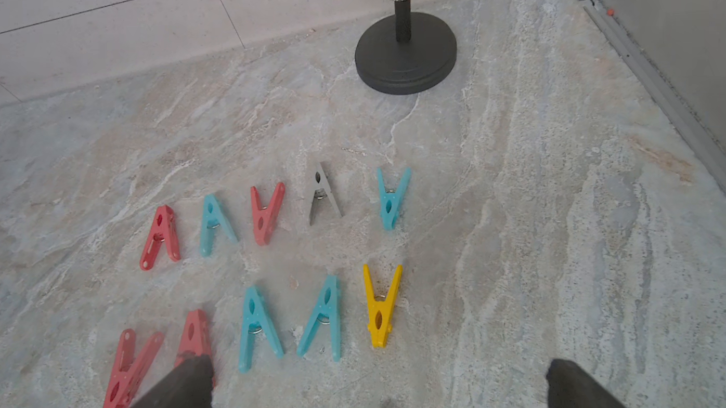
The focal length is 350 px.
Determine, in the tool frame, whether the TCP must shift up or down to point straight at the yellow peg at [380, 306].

down

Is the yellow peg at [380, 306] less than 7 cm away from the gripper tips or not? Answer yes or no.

no

